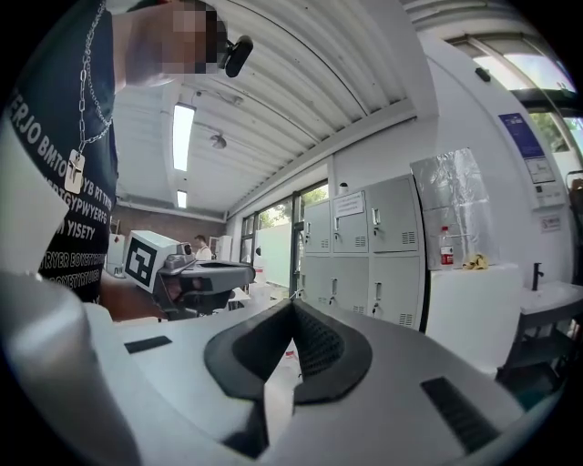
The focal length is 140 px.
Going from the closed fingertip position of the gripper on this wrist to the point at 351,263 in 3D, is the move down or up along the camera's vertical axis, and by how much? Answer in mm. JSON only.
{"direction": "down", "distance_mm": 158}

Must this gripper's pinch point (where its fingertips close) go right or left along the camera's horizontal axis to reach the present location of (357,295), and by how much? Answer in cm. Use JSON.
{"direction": "right", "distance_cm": 41.9}

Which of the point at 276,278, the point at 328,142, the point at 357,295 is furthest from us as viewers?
the point at 276,278

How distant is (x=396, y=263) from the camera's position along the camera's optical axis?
654 mm

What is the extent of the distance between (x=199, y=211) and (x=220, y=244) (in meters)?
1.518

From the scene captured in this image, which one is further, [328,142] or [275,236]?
[275,236]

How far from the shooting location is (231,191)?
3.443m

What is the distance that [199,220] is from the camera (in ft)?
14.604

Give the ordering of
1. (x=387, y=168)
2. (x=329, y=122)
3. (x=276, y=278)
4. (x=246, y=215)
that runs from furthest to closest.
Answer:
(x=246, y=215), (x=276, y=278), (x=329, y=122), (x=387, y=168)

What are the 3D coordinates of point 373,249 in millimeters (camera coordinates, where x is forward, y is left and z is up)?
(774, -492, -112)

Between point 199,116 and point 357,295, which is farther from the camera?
point 199,116

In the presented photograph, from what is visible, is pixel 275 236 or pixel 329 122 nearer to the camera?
pixel 329 122

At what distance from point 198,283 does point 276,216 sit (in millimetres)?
3082

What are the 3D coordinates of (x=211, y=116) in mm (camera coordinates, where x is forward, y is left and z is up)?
(1257, 1011, 1440)

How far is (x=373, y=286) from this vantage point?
0.734m

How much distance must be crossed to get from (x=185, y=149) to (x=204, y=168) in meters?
1.194

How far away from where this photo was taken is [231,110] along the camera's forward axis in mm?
1229

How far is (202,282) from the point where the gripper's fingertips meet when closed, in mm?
115

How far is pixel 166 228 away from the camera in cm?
377.4

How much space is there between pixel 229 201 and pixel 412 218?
4.478 metres

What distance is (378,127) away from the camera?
1162 millimetres

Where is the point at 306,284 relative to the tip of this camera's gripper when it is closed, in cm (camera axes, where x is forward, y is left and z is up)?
(97.6, -11.7, -38.1)

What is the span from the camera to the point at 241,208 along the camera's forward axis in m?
4.059

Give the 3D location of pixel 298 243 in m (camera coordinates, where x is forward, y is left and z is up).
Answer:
(2.494, -0.095, -0.216)

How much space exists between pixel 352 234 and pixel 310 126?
151.3cm

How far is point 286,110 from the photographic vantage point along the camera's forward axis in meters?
1.286

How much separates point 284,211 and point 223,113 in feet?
6.822
